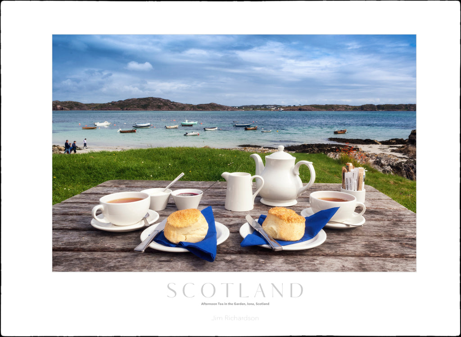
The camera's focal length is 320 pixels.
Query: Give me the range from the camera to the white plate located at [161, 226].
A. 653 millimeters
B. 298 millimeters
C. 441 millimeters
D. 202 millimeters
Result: A.
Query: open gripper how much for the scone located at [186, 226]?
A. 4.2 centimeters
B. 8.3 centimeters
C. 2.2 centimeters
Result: B.
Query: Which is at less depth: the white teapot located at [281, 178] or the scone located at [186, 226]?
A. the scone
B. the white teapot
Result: A.
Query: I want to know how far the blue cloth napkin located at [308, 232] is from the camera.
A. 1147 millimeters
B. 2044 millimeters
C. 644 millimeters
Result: C.
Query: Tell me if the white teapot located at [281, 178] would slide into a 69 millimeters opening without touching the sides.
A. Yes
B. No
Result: B.
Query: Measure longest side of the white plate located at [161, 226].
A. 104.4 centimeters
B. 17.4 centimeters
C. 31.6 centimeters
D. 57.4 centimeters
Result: B.
